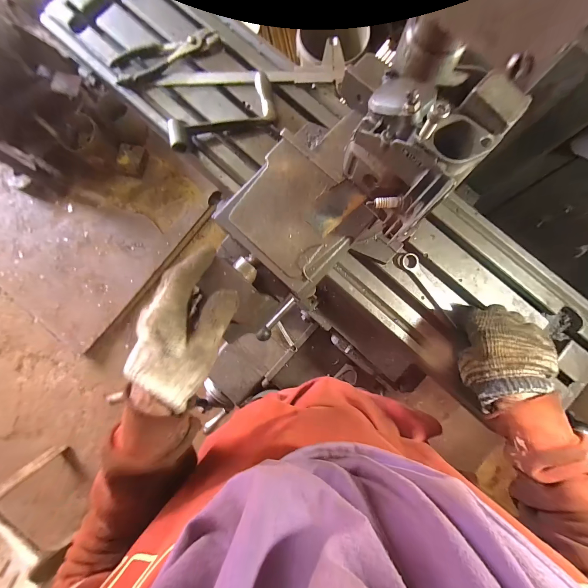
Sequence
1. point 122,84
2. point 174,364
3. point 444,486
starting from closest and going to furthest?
point 444,486, point 174,364, point 122,84

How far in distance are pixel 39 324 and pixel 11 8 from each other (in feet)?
4.55

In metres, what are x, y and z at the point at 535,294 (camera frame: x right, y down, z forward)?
(0.383, 0.000, 0.435)

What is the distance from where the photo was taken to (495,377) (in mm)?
340

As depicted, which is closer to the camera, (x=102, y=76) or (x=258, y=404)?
(x=258, y=404)

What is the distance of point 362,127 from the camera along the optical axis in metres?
0.24

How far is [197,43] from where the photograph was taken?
1.522 ft

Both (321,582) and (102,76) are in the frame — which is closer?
(321,582)

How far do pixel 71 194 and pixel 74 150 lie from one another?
0.23 metres

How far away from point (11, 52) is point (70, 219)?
64.2 centimetres

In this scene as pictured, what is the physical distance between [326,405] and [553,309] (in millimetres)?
390

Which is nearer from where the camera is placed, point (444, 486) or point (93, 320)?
point (444, 486)

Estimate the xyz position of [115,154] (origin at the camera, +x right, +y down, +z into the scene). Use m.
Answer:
(-0.810, -0.634, 1.246)

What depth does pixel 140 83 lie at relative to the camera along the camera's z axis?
0.47 m

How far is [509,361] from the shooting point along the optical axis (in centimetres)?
33.3

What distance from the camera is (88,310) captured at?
4.151 ft

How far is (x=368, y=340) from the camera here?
531 mm

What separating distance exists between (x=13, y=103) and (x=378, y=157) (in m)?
1.67

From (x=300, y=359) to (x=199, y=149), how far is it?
1.519 ft

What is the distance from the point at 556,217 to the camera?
59.1 centimetres

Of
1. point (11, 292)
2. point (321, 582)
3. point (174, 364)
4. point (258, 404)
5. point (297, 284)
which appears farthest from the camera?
point (11, 292)

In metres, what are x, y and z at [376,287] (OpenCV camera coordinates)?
(0.136, -0.010, 0.450)

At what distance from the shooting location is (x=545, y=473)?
0.967 ft
